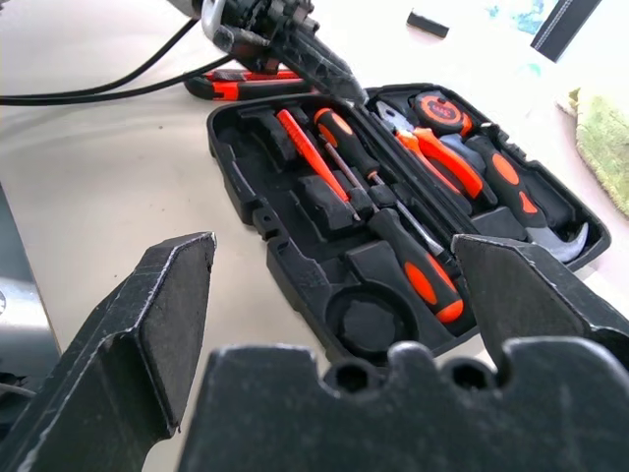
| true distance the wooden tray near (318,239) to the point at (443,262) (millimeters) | Not visible. |
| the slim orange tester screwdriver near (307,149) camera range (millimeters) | 308 |
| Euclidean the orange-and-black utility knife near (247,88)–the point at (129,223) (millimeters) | 176 |
